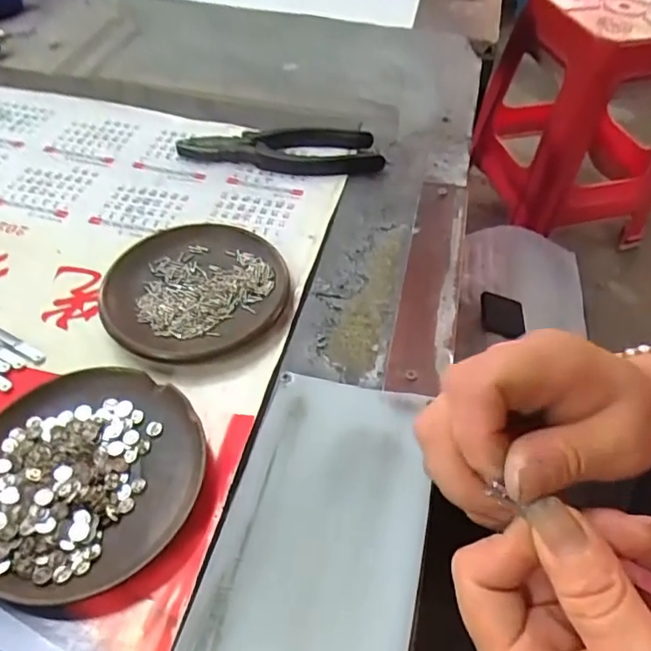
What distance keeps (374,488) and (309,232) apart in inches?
7.96

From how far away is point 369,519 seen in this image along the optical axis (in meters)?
0.261

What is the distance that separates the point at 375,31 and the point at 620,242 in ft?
3.342

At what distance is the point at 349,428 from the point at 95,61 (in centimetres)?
50.1

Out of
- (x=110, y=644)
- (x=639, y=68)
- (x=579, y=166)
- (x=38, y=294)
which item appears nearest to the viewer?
(x=110, y=644)

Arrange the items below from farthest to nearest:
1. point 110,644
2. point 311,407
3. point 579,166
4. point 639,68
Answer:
point 579,166 → point 639,68 → point 311,407 → point 110,644

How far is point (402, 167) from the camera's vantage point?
464mm

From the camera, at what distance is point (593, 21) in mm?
1030

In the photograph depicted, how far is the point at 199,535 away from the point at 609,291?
1.292 meters

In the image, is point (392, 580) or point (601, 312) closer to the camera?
point (392, 580)

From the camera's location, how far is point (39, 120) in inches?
19.86

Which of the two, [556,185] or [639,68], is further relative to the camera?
[556,185]

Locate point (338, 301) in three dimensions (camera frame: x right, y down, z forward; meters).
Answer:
(0.008, -0.016, 0.364)

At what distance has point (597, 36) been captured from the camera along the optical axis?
0.987m

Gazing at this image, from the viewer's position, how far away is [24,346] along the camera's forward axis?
0.335 m

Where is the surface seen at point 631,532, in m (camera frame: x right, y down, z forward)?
(0.100, 0.068, 0.181)

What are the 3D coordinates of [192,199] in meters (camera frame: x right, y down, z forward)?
(-0.104, -0.099, 0.433)

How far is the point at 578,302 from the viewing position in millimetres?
1257

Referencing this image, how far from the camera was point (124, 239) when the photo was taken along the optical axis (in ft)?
1.316

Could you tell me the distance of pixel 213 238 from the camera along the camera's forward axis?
385 millimetres

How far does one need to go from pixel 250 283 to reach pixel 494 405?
8.26 inches

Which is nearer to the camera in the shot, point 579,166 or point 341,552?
point 341,552

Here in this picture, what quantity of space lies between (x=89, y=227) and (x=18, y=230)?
1.97 inches
